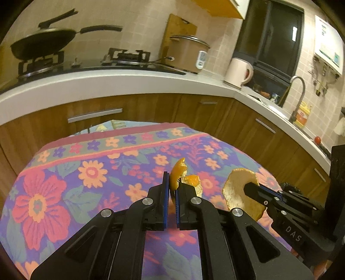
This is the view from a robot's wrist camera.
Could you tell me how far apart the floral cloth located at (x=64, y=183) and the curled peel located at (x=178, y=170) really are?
Roughly 0.176 m in a straight line.

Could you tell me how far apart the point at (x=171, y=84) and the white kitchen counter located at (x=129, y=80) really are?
Roughly 0.138 m in a straight line.

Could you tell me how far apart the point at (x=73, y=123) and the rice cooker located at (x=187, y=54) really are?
Roughly 0.708 m in a straight line.

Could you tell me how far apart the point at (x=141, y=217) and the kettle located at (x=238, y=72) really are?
Roughly 1.036 m in a straight line.

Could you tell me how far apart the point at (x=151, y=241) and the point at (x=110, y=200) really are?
Roughly 0.077 m in a straight line.

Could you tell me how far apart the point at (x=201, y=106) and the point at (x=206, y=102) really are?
Roughly 0.029 m in a straight line.

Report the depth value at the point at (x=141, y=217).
The camera is 0.063 m from the point at (x=141, y=217).

